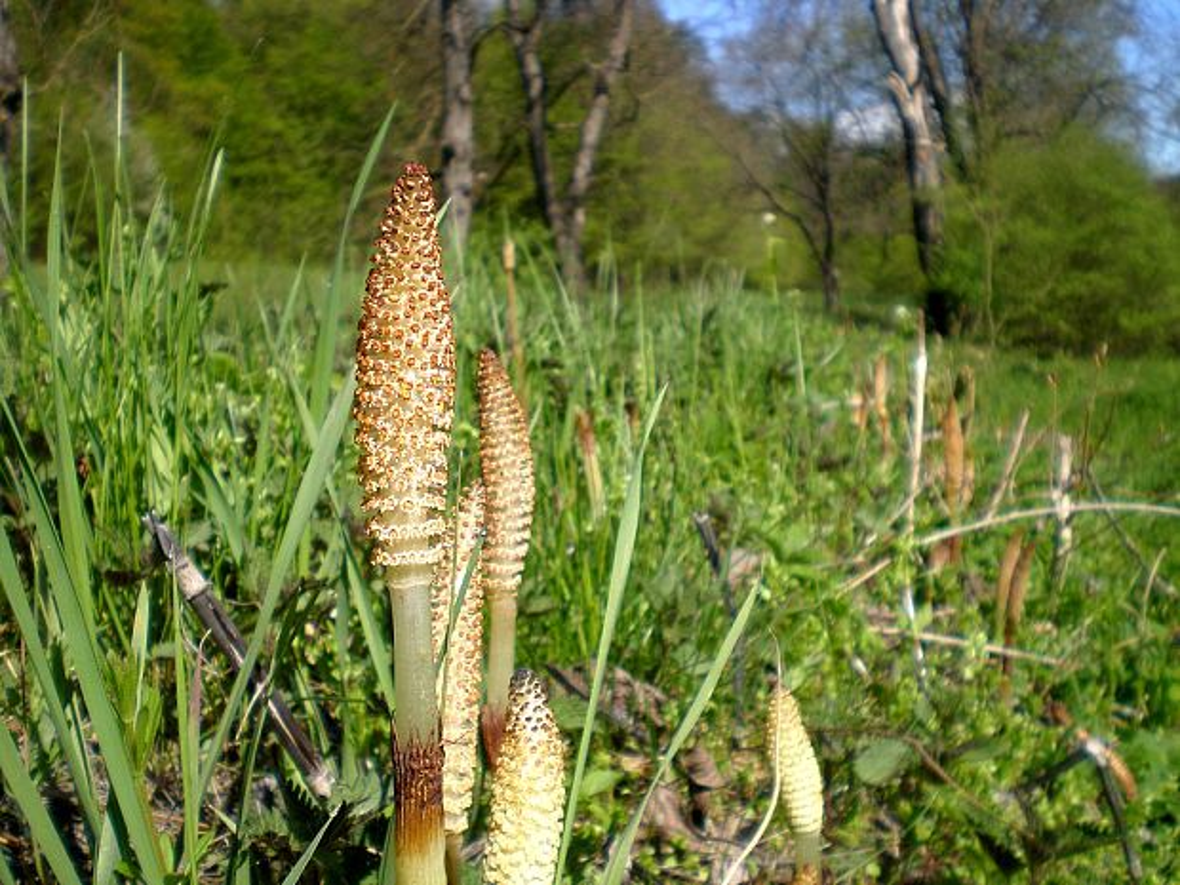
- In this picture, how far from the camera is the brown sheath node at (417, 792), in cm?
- About 31 cm from the camera.
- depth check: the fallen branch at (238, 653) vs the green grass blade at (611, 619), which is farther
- The fallen branch, by depth.
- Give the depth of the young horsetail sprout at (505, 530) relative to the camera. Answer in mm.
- The young horsetail sprout at (505, 530) sits about 375 mm away.
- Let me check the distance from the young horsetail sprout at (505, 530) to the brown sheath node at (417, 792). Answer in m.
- 0.08 m
